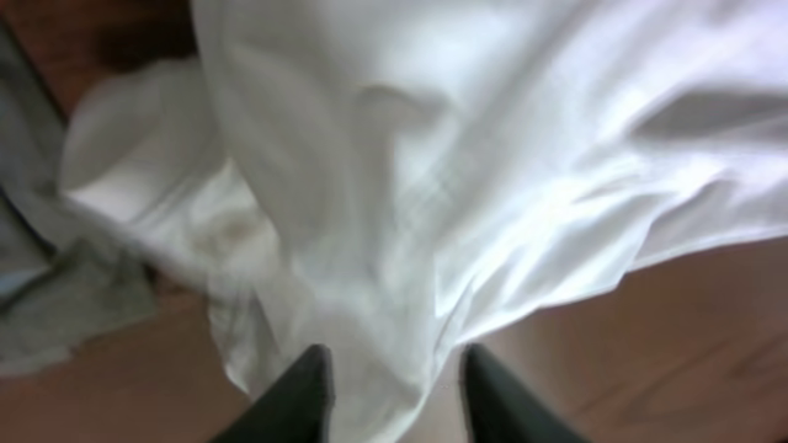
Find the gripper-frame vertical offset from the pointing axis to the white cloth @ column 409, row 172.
Up by 2.3 cm.
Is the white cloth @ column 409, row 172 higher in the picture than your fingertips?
Yes.
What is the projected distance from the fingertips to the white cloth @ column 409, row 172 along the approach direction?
7.1 cm.
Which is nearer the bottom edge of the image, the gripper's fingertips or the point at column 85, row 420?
The point at column 85, row 420.
